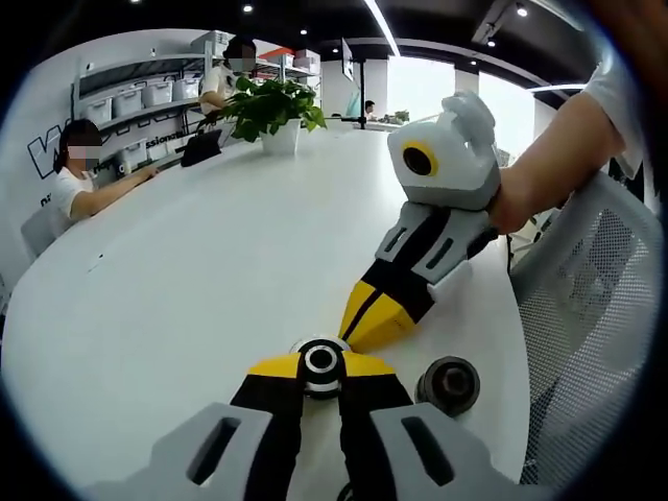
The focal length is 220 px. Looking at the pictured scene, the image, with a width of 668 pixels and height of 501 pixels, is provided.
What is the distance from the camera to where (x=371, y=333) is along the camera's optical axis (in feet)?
0.423

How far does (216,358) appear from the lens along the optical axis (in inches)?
5.31

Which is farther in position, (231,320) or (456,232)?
(231,320)

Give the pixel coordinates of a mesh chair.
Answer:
(585, 346)

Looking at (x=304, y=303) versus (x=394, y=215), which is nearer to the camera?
(x=304, y=303)

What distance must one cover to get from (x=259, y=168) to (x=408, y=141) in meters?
0.527

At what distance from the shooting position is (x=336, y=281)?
20.3cm

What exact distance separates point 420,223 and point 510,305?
141 mm

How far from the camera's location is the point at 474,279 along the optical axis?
201 millimetres

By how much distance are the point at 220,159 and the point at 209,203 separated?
517mm

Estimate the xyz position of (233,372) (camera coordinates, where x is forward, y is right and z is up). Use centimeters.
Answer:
(12.8, -6.8, -8.2)

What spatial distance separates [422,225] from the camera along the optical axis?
0.156 metres

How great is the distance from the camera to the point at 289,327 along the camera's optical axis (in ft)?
0.531

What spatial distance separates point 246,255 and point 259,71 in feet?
12.037

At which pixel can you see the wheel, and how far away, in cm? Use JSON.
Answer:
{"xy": [319, 358], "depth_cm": 12.2}

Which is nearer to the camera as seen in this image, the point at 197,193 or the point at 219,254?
the point at 219,254

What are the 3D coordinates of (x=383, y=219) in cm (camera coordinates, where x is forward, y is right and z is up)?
(30.0, 7.3, 4.8)

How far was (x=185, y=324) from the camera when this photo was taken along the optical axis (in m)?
0.157

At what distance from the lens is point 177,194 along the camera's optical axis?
0.443m
